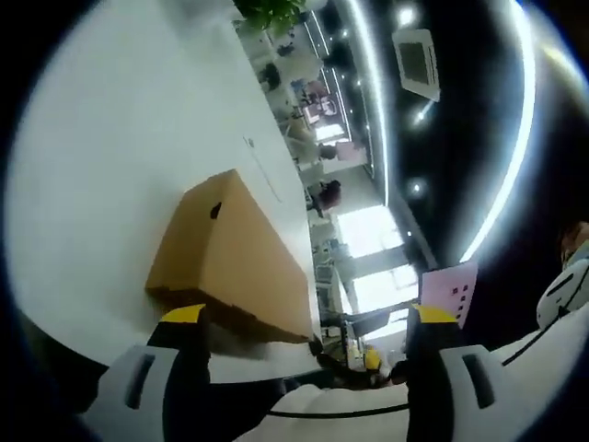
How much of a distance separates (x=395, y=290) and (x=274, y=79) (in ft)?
16.003

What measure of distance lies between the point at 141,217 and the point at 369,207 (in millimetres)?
5498

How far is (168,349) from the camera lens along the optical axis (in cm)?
5.5

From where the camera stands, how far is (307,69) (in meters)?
1.934

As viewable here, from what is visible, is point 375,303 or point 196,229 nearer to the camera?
point 196,229

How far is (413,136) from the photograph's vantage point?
121.17 inches

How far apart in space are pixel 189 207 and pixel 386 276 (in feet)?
16.017

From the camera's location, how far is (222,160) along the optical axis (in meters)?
0.368

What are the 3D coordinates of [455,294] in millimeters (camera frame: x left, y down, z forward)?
(-783, 360, 741)

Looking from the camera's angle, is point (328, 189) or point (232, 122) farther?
point (328, 189)

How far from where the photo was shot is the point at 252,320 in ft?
0.617

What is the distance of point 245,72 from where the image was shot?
628mm

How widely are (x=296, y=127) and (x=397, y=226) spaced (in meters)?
3.834

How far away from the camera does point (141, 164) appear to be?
0.164m

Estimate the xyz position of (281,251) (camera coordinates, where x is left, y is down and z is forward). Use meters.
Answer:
(0.038, 0.045, 0.320)

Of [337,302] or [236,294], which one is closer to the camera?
[236,294]

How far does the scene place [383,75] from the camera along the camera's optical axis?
282.4 centimetres

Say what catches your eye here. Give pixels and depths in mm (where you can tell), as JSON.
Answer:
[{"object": "shoe box", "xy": [230, 258], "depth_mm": 173}, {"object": "white table", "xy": [109, 184]}]
